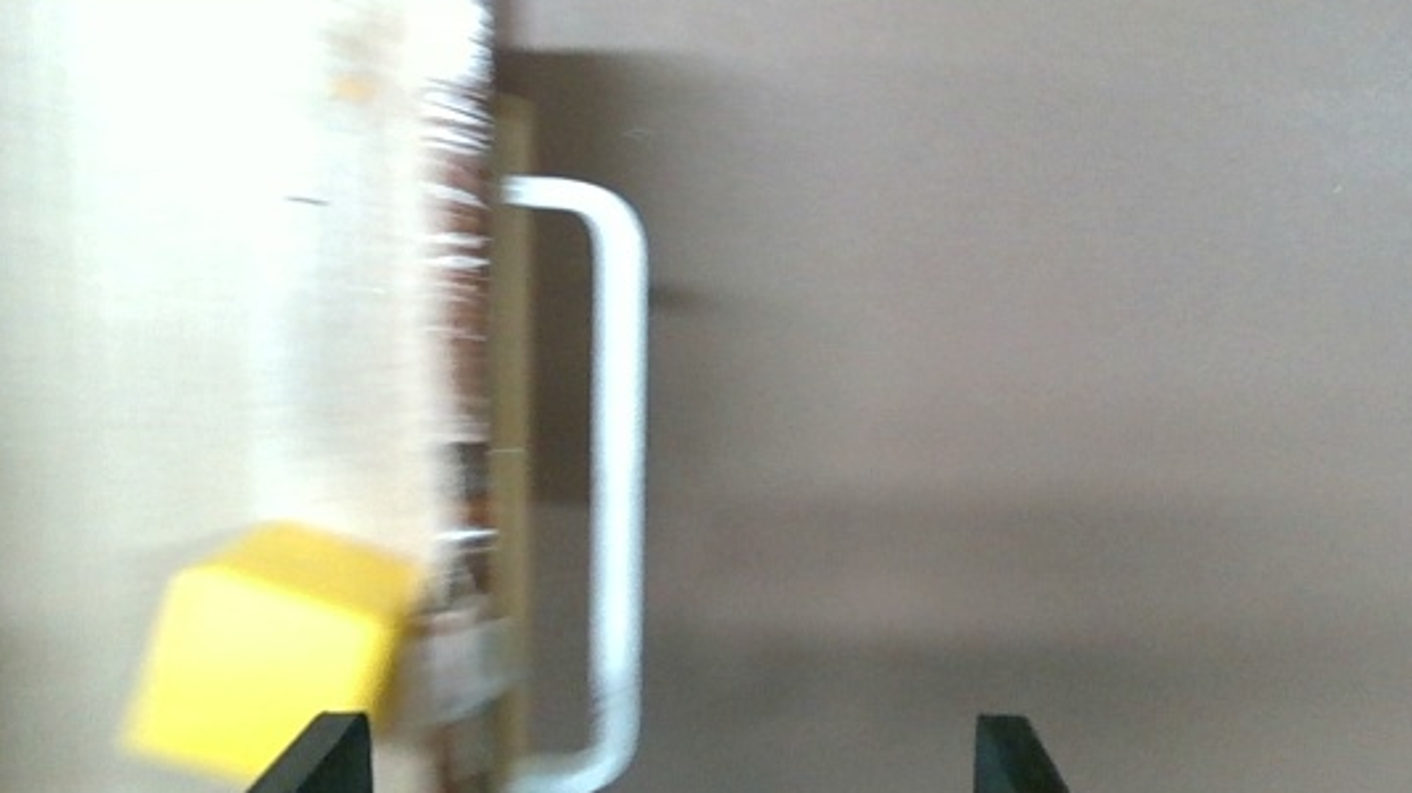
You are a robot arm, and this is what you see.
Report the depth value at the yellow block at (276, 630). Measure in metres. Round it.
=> 0.25 metres.
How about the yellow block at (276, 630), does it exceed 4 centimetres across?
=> Yes.
